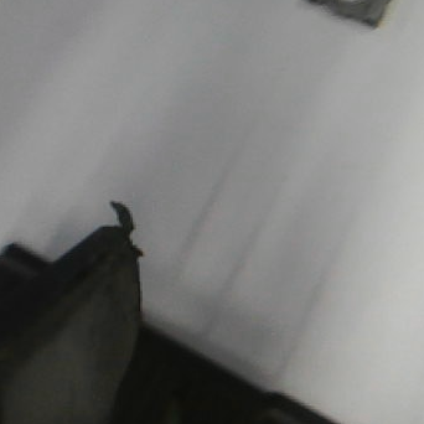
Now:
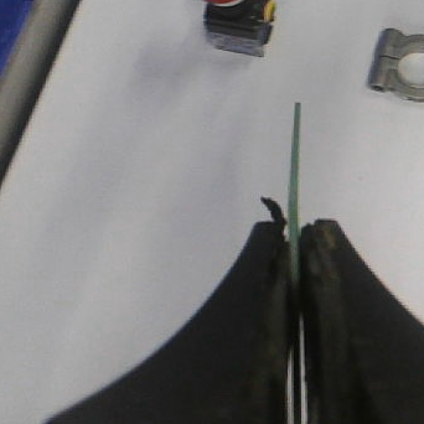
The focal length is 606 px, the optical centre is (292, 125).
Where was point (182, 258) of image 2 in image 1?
[110, 110]
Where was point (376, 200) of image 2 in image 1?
[288, 91]
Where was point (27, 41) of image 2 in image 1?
out of view
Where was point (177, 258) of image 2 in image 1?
[106, 109]
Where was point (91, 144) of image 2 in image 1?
[53, 4]
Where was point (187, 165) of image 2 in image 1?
[133, 35]
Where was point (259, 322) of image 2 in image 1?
on the gripper
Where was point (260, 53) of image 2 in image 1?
out of view
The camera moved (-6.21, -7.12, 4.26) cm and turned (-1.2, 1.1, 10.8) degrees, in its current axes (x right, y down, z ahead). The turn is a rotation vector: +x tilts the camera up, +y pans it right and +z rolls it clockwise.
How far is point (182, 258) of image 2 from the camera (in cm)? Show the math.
Same point in image 1: (110, 110)
Lens distortion: small
Corrected for the turn = (110, 110) rotated by (1.2, -1.1, -10.8) degrees = (96, 133)
Shift in y = 133 - 258 = -125 px
Pixels from centre = 133 - 125 = 8 px
Depth = (focal length * move down - pixels from centre * move ahead) / shift = (606 * (-7.12) - 8 * 4.26) / (-125) = (-4314.72 - 34.08) / (-125) = -4348.8 / (-125) = 34.8 cm
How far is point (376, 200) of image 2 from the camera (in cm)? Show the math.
Same point in image 1: (288, 91)
Lens distortion: small
Corrected for the turn = (288, 91) rotated by (1.2, -1.1, -10.8) degrees = (269, 81)
Shift in y = 81 - 200 = -119 px
Pixels from centre = 81 - 125 = -44 px
Depth = (focal length * move down - pixels from centre * move ahead) / shift = (606 * (-7.12) - (-44) * 4.26) / (-119) = (-4314.72 - (-187.44)) / (-119) = -4127.28 / (-119) = 34.7 cm
